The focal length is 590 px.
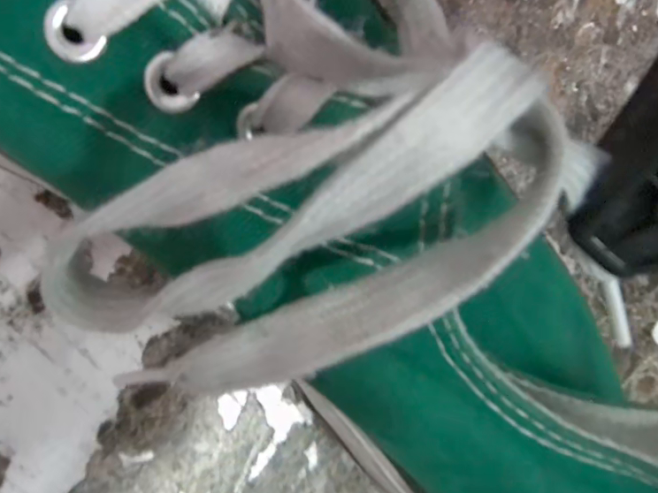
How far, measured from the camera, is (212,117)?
0.097m

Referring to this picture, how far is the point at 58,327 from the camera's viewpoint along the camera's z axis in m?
0.125

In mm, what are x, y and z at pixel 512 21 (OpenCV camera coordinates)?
(52, -62, 179)

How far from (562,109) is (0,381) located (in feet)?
0.557

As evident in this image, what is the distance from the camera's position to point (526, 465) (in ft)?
0.396

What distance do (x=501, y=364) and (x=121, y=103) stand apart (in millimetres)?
91

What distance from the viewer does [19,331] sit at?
121 mm

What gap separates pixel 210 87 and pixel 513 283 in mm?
81

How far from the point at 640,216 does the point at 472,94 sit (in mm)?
43

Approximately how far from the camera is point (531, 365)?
139 mm

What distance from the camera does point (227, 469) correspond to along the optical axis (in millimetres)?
147

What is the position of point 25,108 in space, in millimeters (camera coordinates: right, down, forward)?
(-47, -20, 85)

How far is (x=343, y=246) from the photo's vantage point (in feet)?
0.334

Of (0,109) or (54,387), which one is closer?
(0,109)

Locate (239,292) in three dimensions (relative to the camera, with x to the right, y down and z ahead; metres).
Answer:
(-0.015, 0.006, 0.091)

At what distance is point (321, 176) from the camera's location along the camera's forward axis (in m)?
0.095

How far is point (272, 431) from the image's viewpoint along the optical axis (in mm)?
152

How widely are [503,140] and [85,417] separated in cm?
10.2

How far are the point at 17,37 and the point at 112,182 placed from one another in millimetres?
25
